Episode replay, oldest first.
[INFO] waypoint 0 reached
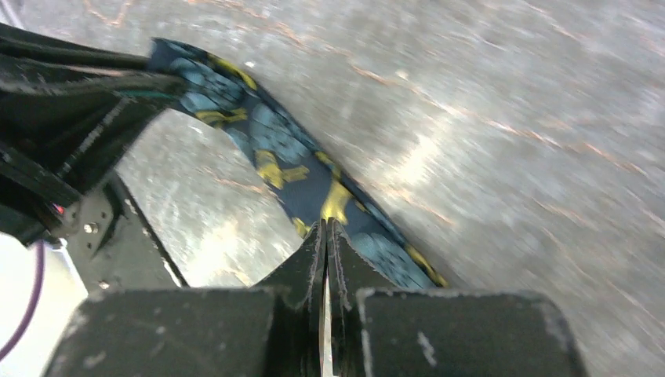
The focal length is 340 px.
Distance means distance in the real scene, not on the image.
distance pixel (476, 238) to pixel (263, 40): 6.7 in
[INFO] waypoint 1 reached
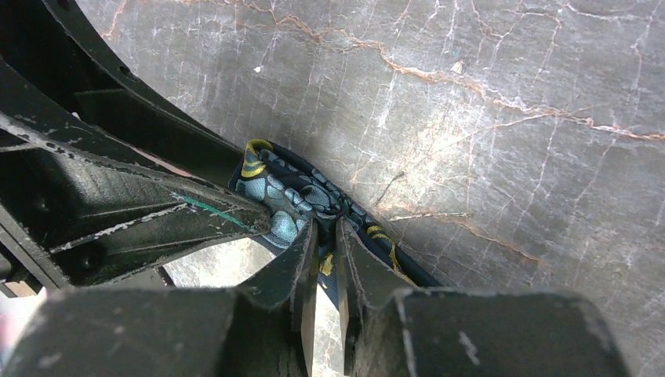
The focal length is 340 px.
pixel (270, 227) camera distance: 5.9 in
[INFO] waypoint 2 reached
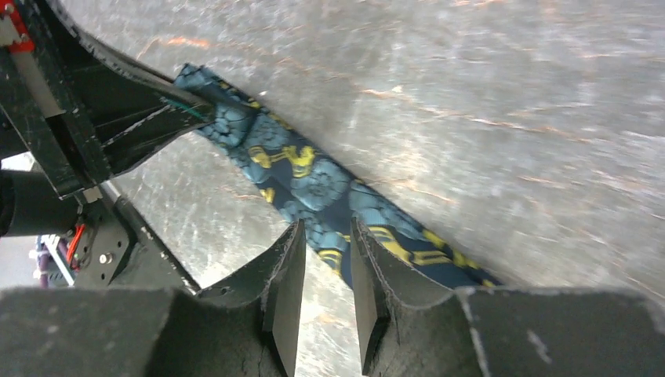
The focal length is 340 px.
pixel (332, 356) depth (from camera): 8.7 in
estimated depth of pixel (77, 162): 6.7 in
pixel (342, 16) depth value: 9.2 in
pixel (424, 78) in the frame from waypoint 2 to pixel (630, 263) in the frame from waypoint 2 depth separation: 1.9 in
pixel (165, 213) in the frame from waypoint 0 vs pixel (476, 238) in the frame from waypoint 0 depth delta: 4.7 in
